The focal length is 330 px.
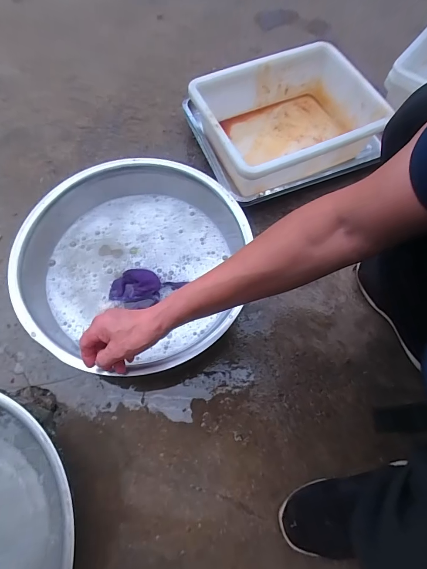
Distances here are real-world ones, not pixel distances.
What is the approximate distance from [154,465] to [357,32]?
1281mm

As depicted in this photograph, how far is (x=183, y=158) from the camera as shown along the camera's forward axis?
31.28 inches

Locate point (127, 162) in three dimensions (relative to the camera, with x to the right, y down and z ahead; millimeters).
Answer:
(-165, -236, 640)

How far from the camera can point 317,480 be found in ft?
1.767

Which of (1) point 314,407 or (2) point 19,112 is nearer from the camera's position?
(1) point 314,407

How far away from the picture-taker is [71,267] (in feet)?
2.052

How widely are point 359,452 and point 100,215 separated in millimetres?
649

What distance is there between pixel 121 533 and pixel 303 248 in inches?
19.98

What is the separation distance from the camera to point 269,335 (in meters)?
0.631

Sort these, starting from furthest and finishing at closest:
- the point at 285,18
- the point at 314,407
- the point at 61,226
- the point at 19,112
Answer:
the point at 285,18 → the point at 19,112 → the point at 61,226 → the point at 314,407

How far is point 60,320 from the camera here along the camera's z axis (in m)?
0.587

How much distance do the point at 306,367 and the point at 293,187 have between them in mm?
375

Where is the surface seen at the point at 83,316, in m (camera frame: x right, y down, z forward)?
(-0.230, 0.058, 0.589)

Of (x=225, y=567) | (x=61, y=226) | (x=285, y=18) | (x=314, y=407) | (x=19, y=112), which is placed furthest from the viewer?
(x=285, y=18)

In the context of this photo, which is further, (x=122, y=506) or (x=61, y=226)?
(x=61, y=226)

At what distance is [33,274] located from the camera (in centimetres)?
63.5

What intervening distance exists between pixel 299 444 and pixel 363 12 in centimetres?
121.7

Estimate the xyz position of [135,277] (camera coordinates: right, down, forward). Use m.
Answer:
(-0.144, -0.012, 0.610)

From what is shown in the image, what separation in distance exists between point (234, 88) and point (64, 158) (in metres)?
0.427

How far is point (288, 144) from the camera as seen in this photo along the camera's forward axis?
775mm

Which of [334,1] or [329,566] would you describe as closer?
[329,566]

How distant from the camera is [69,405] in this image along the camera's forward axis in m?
0.579

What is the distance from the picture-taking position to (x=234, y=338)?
0.621m
